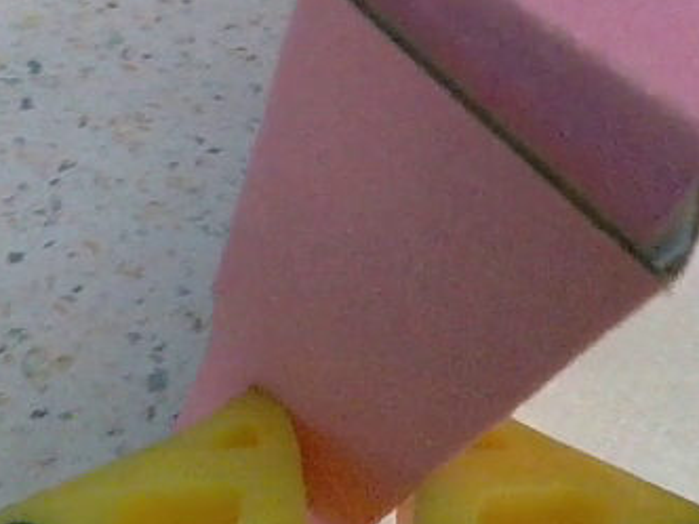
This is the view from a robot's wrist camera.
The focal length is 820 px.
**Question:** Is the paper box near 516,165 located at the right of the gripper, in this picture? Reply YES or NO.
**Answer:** YES

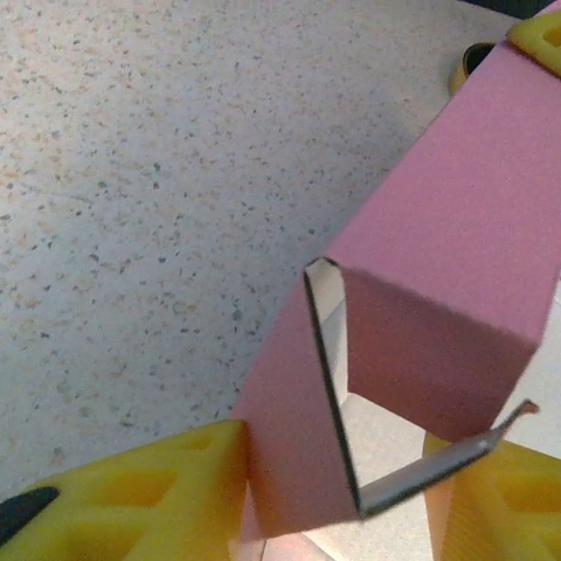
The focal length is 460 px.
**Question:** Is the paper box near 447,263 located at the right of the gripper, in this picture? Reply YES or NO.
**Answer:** YES

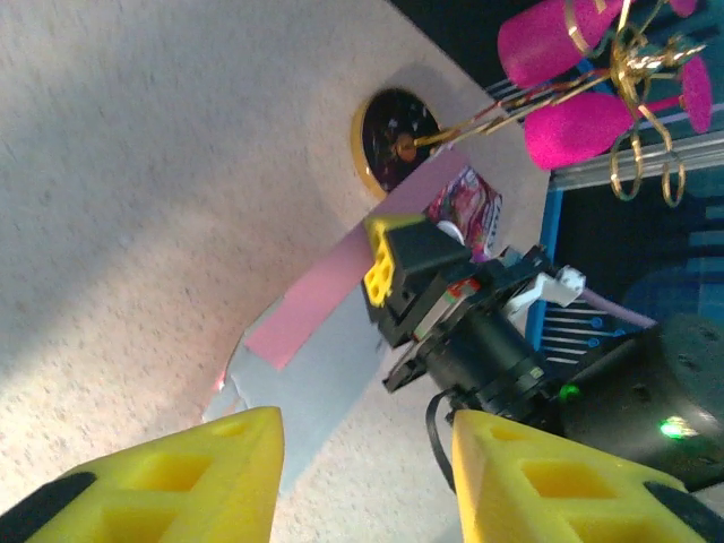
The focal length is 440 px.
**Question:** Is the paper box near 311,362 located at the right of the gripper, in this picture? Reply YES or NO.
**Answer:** NO

